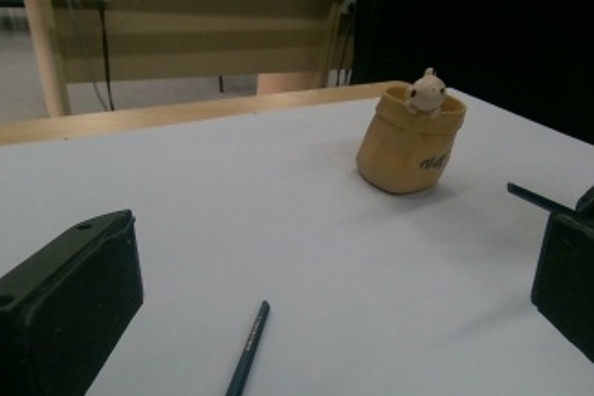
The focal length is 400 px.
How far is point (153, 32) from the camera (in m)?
1.448
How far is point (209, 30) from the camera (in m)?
1.565
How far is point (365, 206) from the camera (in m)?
0.333
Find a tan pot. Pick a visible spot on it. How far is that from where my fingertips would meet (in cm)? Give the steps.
Where the fingertips would meet: pixel (330, 227), depth ≈ 11.2 cm
Tan pot: pixel (404, 153), depth ≈ 33.2 cm
Ahead = object depth − fingertip depth = 33.2 − 11.2 = 22.0 cm
Right of the fingertips ≈ 8.2 cm
Down from the fingertips ≈ -5.8 cm
Total distance = √(ahead² + right² + down²) = √(22.0² + 8.2² + (-5.8)²) = 24.2 cm
